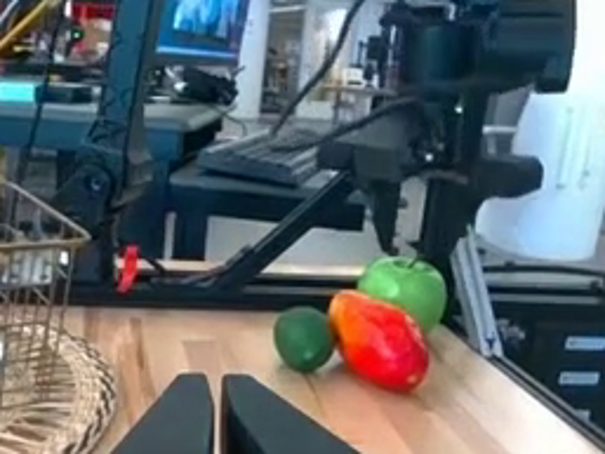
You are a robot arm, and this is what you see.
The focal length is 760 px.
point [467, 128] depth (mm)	612
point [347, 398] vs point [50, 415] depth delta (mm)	72
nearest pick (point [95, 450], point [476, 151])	point [95, 450]
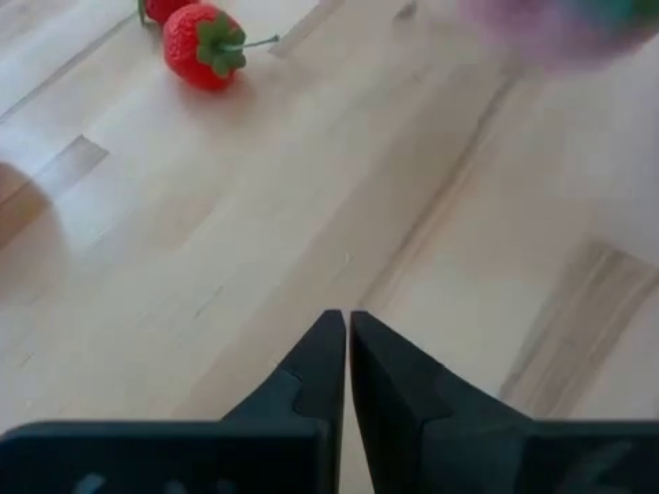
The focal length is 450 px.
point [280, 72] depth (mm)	224
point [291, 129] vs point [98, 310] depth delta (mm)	40
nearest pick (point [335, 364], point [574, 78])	point [335, 364]
